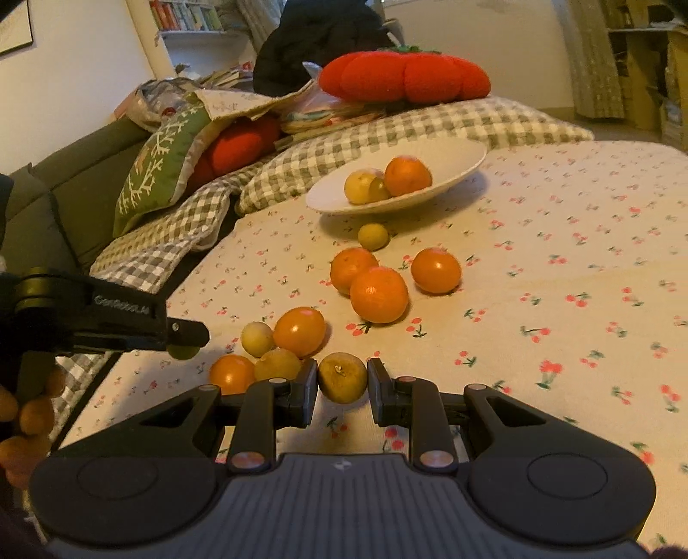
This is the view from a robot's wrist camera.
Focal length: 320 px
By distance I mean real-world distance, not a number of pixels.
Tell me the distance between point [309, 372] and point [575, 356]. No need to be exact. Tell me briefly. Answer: About 5 inches apart.
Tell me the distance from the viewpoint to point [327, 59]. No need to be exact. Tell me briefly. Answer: That's 41 inches.
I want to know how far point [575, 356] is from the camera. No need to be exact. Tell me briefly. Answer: The depth is 5 inches.
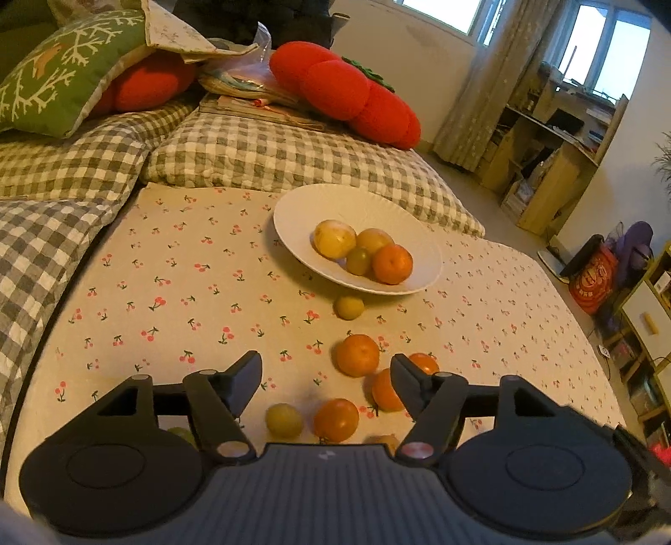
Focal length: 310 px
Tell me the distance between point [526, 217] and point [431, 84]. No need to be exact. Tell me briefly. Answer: About 49 inches apart.
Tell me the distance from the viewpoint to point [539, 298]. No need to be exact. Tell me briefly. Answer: That's 19 inches.
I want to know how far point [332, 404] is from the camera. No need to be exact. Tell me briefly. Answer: The depth is 9 inches.
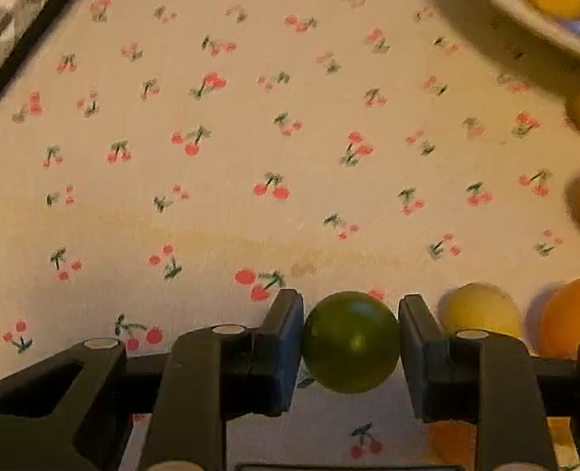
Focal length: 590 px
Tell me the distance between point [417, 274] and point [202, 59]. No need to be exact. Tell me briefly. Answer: About 6 inches apart.
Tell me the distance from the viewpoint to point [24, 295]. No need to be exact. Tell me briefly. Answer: That's 8 inches.
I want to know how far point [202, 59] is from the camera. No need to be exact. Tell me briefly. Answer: The depth is 11 inches.
